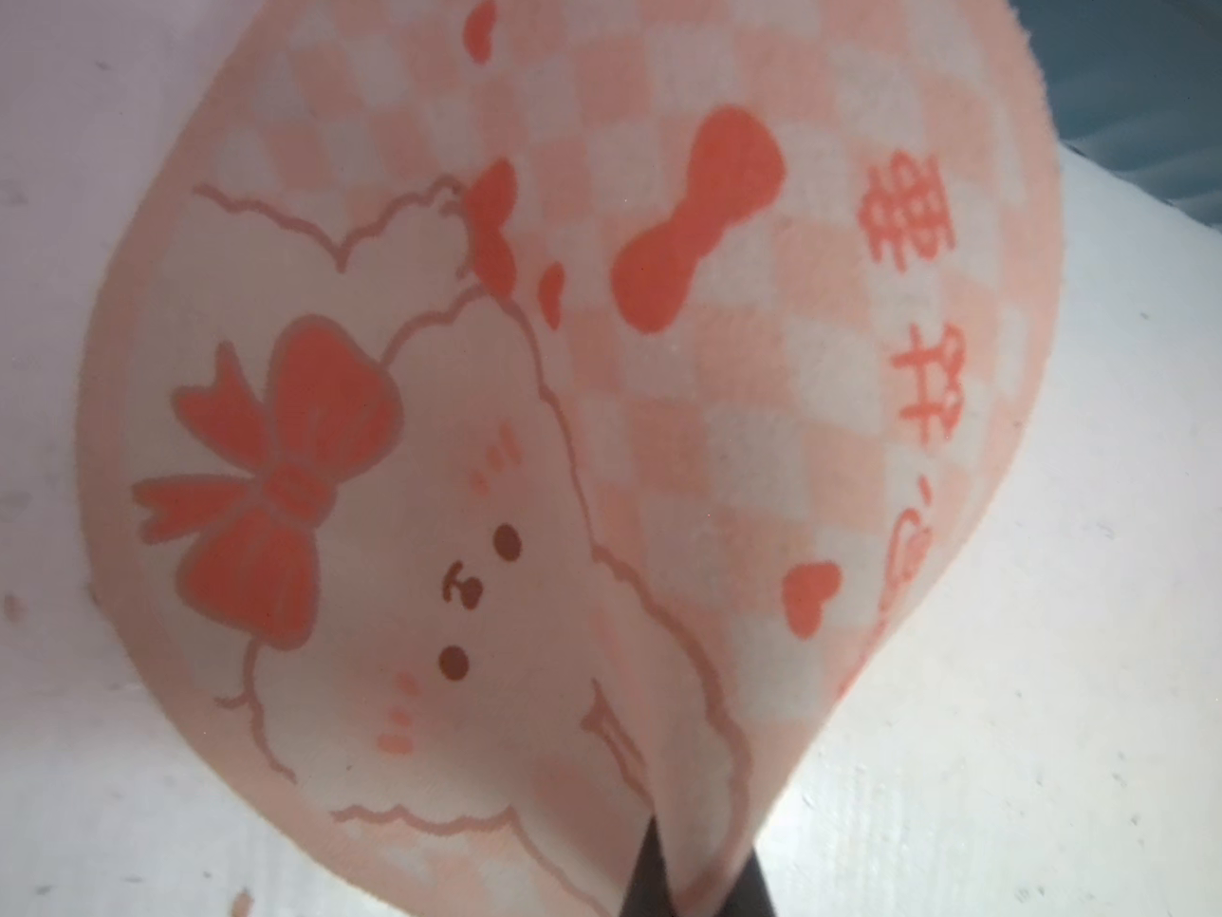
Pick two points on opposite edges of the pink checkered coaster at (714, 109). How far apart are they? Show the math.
True size ~ 14.2 cm
Opposite edges: (204, 101), (924, 588)
Size in pixels = sqrt((924 - 204)**2 + (588 - 101)**2) = 869 px
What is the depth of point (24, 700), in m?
0.109
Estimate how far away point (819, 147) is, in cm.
7.8
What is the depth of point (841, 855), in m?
0.177
